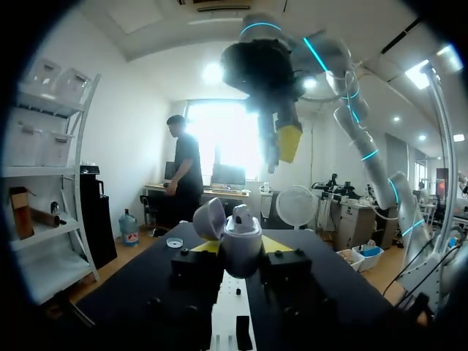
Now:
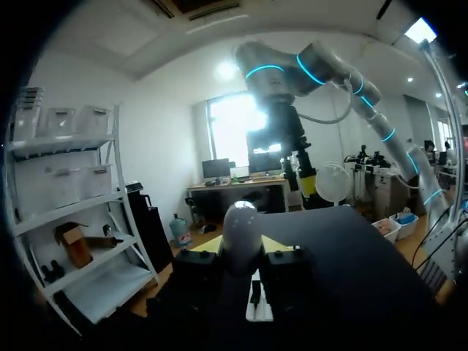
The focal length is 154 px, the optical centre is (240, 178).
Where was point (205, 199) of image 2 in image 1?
[160, 200]
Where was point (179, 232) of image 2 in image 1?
[127, 230]
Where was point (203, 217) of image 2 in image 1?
[155, 219]
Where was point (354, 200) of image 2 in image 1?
[315, 228]
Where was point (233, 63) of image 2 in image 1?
[223, 68]
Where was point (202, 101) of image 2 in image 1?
[183, 99]
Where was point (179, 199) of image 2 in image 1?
[134, 194]
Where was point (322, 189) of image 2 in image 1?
[283, 210]
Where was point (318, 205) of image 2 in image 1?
[277, 227]
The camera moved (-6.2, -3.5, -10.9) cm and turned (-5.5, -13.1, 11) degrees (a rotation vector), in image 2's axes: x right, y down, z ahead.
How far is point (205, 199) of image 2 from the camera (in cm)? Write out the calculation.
Same point in image 1: (160, 200)
Lens distortion: too large to triangulate
Estimated depth: about 264.2 cm
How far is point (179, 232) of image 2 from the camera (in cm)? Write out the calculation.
Same point in image 1: (127, 230)
Lens distortion: too large to triangulate
Estimated depth: about 185.7 cm
